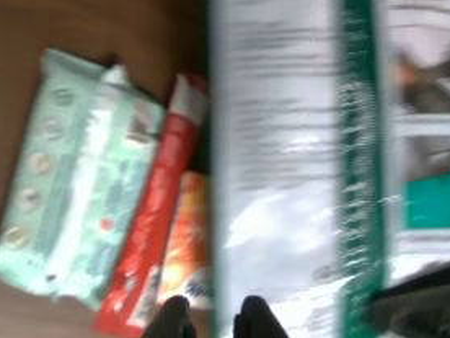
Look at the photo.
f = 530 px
* **breadth of the green packet at (95,124):** 6.4 centimetres.
* **the green packet at (95,124) tip-to-tip length:** 12.6 centimetres.
